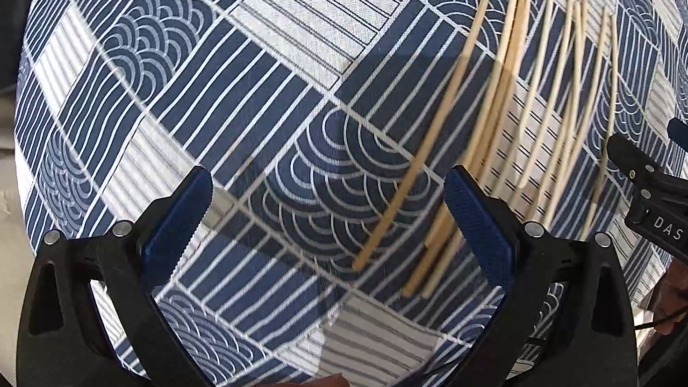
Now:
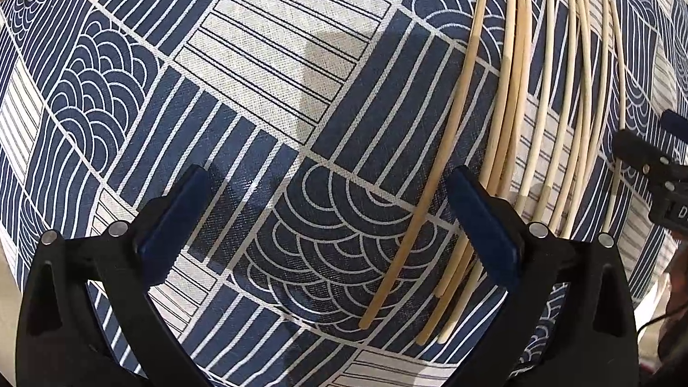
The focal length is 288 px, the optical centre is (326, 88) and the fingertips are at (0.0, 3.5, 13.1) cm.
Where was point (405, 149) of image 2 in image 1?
[410, 105]
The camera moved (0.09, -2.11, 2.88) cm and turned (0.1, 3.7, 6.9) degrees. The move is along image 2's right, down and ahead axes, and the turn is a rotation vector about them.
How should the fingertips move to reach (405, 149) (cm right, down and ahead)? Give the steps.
In image 1: (410, 105)
Lens distortion: small
Corrected for the turn = (410, 105) rotated by (-0.1, -3.7, -6.9) degrees = (392, 96)
Shift in y = 96 - 149 = -53 px
Pixels from centre = 96 - 88 = 8 px
Depth = (focal length * move down - pixels from centre * move ahead) / shift = (288 * (-2.11) - 8 * 2.88) / (-53) = (-607.68 - 23.04) / (-53) = -630.72 / (-53) = 11.9 cm
Right of the camera ~ 3.4 cm
Down from the camera ~ 2.6 cm
Offset = (right, down, depth) - fingertips = (3.4, 2.6, 11.9) - (0.0, 3.5, 13.1) = (3.4, -0.9, -1.2) cm
If I closed now, would that point be between the fingertips? maybe
